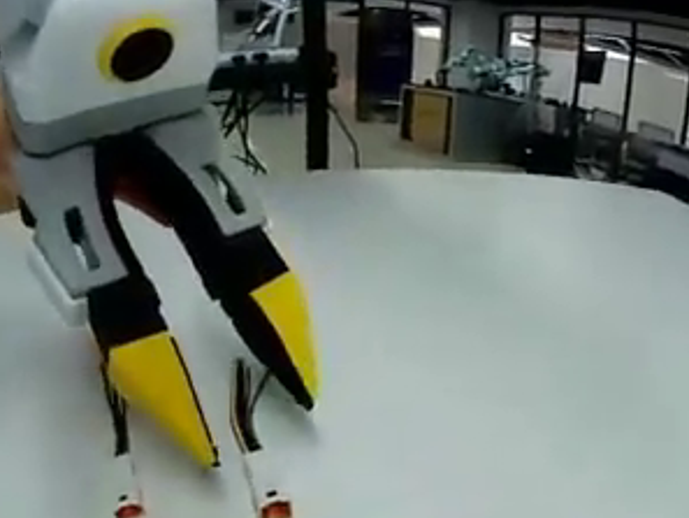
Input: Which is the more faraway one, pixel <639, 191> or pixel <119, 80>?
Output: pixel <639, 191>
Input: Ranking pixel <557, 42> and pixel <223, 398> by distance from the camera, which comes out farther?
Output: pixel <557, 42>
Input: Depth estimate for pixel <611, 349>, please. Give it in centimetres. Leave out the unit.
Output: 26.6
